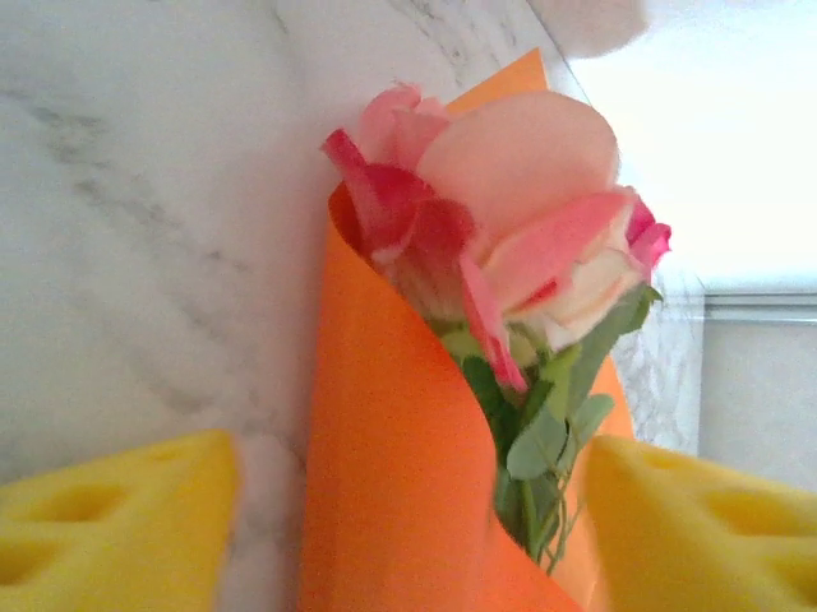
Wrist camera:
Which image half, right or left, should the arm drop a lid in so it shares a side with the marble at (166, 177)?
left
Suppose the photo fades out column by column, beginning on the right. Is the marble at (166, 177) gone before the middle of the picture?
no
